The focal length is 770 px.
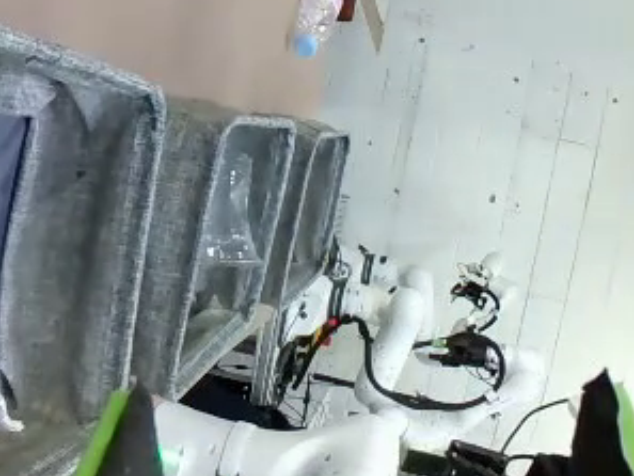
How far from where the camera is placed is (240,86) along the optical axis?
2.767 ft

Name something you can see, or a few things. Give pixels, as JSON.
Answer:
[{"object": "small clear bottle", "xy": [319, 5]}]

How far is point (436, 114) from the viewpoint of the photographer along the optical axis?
383.6cm

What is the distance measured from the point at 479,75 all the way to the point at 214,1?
10.732 feet

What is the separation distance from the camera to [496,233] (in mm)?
3821

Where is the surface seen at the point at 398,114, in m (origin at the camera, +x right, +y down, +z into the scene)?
(0.410, -0.623, 3.864)

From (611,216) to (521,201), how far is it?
0.47 metres

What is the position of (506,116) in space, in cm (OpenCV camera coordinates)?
(95.5, -60.6, 378.3)

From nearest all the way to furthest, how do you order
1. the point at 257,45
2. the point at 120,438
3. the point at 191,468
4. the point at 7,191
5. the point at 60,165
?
the point at 120,438
the point at 7,191
the point at 60,165
the point at 257,45
the point at 191,468

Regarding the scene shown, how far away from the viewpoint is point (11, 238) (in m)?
0.44

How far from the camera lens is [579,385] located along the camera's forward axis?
3.79 m

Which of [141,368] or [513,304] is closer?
[141,368]

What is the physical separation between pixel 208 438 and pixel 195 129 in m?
0.68

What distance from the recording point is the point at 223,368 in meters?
2.28

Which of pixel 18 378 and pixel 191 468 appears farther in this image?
pixel 191 468

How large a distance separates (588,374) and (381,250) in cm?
125.1

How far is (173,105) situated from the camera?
55.8 centimetres

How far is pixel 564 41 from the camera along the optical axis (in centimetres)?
371.6
